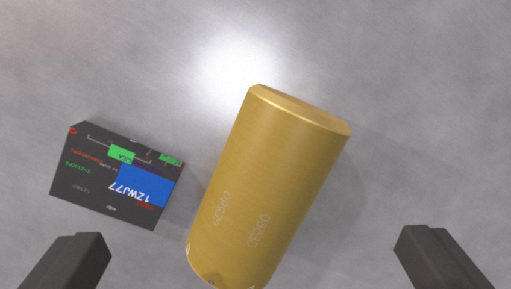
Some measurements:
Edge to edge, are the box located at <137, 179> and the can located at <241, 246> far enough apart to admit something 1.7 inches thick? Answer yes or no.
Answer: No
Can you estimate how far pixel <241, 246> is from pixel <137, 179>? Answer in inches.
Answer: 3.4 inches
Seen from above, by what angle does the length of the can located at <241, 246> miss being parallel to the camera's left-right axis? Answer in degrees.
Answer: 67°
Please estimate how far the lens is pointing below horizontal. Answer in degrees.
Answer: 70°
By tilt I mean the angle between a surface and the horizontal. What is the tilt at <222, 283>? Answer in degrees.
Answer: 13°
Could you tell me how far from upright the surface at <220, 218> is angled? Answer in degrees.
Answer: 47°
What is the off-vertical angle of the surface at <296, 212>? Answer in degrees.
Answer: 63°
